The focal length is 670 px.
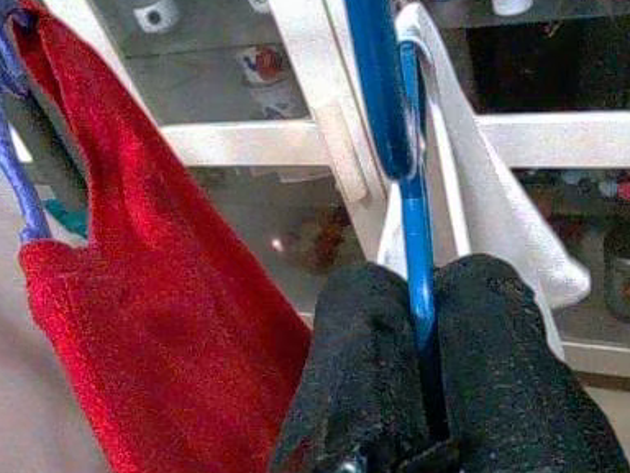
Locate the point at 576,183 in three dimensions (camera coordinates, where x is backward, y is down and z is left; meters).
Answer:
(-0.817, -0.068, -0.332)

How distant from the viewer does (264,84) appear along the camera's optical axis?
98.4 centimetres

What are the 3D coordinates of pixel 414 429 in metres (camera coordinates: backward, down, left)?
(-0.064, 0.019, -0.010)

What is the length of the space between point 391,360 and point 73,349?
8.6 centimetres

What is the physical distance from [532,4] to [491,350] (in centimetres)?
70.3

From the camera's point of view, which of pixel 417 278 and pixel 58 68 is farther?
pixel 58 68

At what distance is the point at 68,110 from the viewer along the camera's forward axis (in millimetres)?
268

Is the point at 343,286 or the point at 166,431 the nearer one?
the point at 343,286

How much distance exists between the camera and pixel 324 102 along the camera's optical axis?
0.778 m

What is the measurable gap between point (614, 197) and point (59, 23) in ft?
2.292

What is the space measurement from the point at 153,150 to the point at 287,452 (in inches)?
8.84

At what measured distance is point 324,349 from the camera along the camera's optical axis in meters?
0.075

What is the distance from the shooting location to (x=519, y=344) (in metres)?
0.070

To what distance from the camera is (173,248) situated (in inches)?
9.34

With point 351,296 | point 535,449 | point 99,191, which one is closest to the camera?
point 535,449

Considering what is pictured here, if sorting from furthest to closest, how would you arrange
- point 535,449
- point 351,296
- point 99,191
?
point 99,191 > point 351,296 > point 535,449

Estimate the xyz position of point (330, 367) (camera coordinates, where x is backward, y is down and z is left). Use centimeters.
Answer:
(-7.0, 1.4, -0.2)

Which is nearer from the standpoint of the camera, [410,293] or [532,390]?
[532,390]

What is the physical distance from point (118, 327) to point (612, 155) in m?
0.661

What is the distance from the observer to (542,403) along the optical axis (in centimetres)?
6.3

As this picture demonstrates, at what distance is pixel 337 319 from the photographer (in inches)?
3.14

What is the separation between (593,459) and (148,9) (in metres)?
0.919

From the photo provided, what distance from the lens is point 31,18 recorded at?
0.275 m
